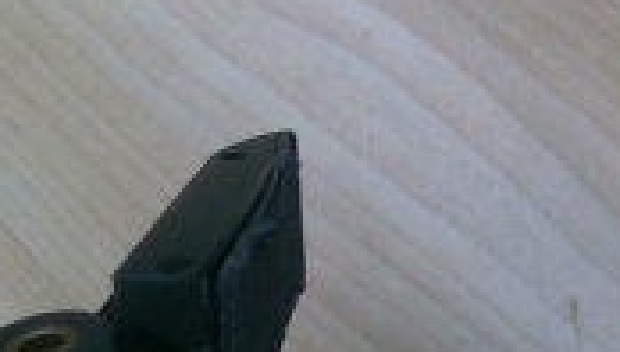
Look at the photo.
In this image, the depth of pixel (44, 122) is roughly 16.9cm.
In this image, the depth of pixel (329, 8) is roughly 18.0cm.
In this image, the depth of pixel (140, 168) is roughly 16.6cm.
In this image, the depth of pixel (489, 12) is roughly 18.1cm.
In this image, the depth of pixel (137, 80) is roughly 17.3cm.
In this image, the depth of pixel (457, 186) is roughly 16.5cm.
